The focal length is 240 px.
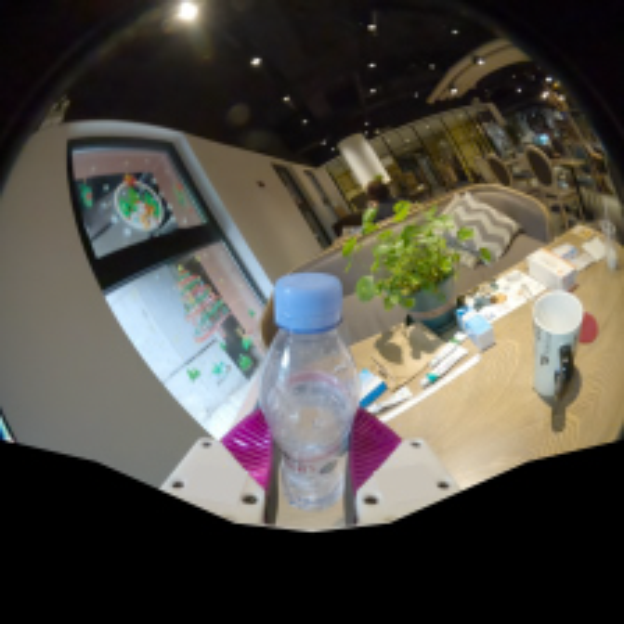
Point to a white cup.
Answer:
[558,338]

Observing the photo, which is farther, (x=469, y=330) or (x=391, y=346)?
(x=391, y=346)

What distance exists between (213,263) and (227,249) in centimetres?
25.5

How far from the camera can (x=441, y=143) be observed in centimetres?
438.0

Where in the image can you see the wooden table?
[516,419]

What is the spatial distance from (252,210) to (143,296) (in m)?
1.433

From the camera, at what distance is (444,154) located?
14.763 feet

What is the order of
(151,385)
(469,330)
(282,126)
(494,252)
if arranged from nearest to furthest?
1. (469,330)
2. (151,385)
3. (494,252)
4. (282,126)

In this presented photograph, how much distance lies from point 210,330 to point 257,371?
42.2 cm

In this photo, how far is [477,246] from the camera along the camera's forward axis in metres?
1.024

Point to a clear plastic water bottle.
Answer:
(310,391)

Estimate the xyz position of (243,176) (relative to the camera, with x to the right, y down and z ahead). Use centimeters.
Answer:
(-71.8, -137.7, 216.0)

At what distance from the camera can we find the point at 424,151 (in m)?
4.642

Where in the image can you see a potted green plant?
[413, 263]

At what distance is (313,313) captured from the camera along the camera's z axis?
3.45 inches

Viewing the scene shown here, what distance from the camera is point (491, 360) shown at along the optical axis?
0.342 metres

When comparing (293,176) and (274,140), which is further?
(293,176)

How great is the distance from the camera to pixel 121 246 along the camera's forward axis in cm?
84.3

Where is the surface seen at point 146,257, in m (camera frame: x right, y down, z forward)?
(-0.832, -0.264, 0.978)

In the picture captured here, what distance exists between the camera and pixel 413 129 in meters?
4.412

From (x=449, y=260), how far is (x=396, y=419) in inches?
12.28
